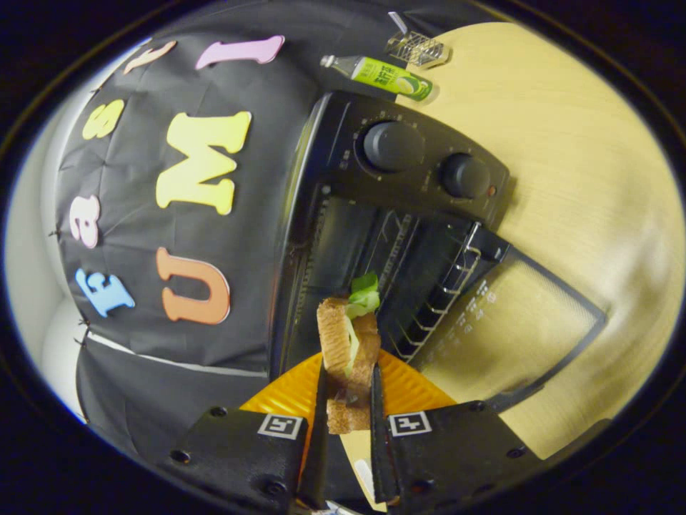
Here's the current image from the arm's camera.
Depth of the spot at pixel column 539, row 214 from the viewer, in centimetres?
14.9 cm
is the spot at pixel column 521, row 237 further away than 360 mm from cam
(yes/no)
no
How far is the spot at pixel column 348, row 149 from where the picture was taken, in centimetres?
10.8 cm
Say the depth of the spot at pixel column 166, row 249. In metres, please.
0.619 m
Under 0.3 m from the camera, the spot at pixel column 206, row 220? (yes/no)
no
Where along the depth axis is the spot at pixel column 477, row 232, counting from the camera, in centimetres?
16.8 cm
